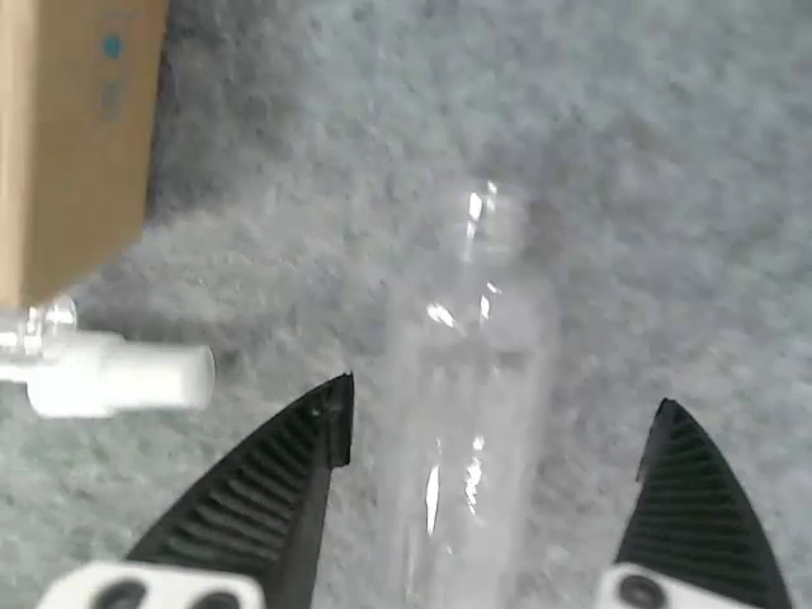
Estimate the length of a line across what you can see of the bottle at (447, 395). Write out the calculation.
Physical size ≈ 5.0 cm
Opposite edges: (388, 391), (545, 402)
Apparent size = √((545 - 388)² + (402 - 391)²) = 157 px
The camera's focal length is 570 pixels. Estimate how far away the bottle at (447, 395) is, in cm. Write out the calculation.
Distance = focal length · physical size / apparent size = 570 · 5.0 / 157 = 18.2 cm
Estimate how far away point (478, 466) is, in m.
0.19
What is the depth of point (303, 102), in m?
0.15
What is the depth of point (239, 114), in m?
0.15
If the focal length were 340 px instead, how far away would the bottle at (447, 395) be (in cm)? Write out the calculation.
Distance = focal length · physical size / apparent size = 340 · 5.0 / 157 = 10.8 cm
